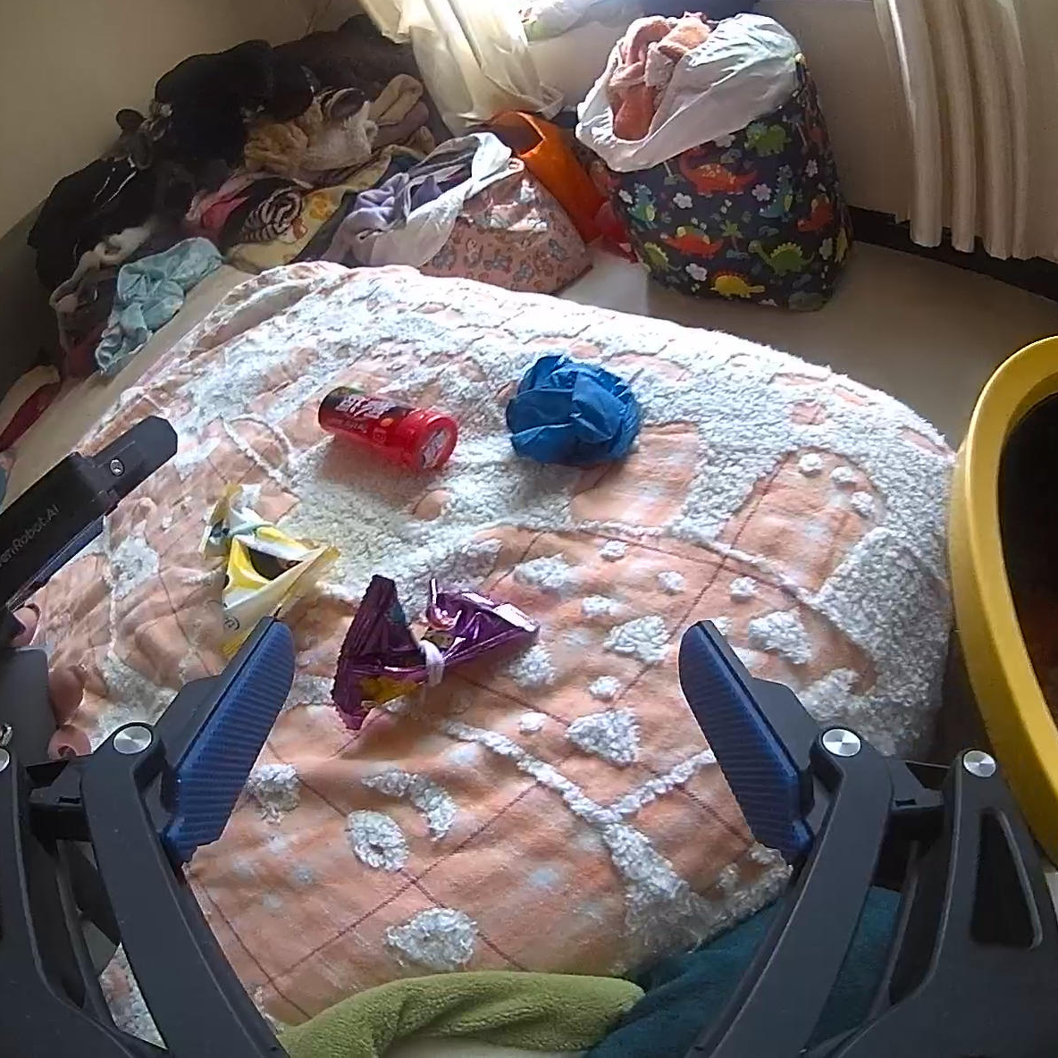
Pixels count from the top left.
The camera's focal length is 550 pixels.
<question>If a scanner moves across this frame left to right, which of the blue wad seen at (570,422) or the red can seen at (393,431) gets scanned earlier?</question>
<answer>the red can</answer>
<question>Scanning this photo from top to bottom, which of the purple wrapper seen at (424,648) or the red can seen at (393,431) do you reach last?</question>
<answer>the purple wrapper</answer>
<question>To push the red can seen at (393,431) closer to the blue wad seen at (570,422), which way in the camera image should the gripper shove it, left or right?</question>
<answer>right</answer>
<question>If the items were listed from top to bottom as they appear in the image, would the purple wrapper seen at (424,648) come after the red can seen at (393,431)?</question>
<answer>yes</answer>
